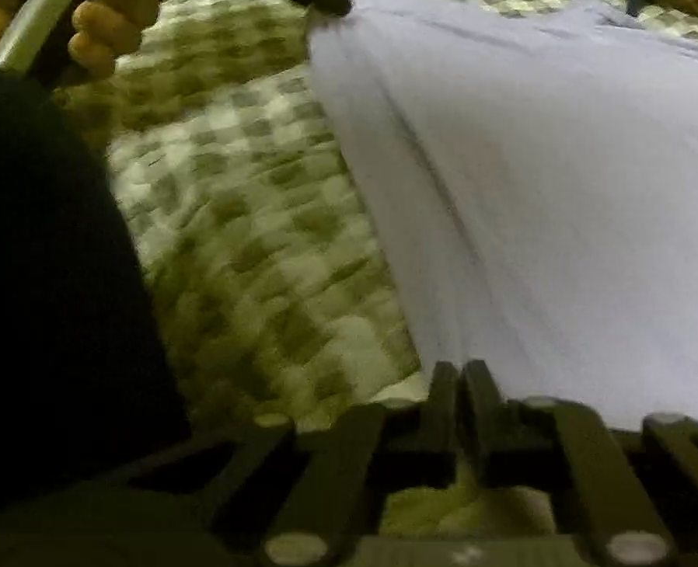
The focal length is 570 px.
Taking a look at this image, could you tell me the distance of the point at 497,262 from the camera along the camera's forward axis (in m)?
0.21

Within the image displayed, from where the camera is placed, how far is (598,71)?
29.8cm

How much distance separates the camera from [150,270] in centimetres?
26.2

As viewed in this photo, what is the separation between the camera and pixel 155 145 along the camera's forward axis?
303 mm

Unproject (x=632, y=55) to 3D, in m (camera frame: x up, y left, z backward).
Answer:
(0.144, -0.174, -0.311)

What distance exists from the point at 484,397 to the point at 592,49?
0.30m

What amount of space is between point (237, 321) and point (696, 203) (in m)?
0.20

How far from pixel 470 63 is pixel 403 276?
0.16m

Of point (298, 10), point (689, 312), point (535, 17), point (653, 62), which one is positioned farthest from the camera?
point (298, 10)

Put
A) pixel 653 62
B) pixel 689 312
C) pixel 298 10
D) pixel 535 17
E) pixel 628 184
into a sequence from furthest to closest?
pixel 298 10 → pixel 535 17 → pixel 653 62 → pixel 628 184 → pixel 689 312

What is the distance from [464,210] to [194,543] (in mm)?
190

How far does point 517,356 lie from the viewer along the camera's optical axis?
6.99 inches

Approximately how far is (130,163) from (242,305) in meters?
0.13

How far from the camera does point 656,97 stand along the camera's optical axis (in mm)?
278

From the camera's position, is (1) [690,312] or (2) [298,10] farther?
(2) [298,10]

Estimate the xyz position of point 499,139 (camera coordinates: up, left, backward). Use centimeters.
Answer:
(6.7, -6.9, -25.8)

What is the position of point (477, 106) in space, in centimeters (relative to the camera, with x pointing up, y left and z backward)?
(8.9, -6.3, -27.7)

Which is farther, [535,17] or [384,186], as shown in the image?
[535,17]

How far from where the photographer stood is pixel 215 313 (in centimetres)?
23.6

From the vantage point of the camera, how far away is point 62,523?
0.200 ft

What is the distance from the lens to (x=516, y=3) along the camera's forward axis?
406 mm

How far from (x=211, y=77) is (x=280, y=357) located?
0.22 m
